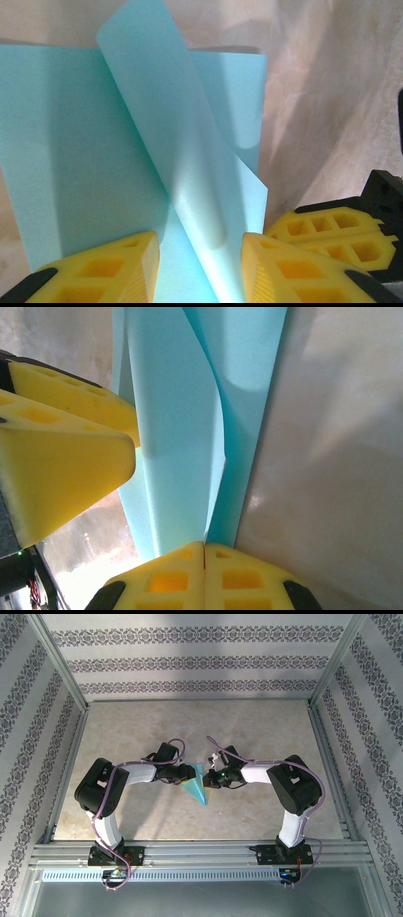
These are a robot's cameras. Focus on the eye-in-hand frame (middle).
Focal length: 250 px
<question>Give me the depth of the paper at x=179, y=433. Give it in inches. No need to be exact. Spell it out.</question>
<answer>four inches</answer>
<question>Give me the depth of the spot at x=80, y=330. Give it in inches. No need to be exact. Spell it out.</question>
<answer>six inches</answer>
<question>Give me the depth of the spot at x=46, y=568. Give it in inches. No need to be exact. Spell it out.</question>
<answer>fourteen inches</answer>
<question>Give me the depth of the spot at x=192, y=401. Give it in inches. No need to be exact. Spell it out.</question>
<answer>three inches</answer>
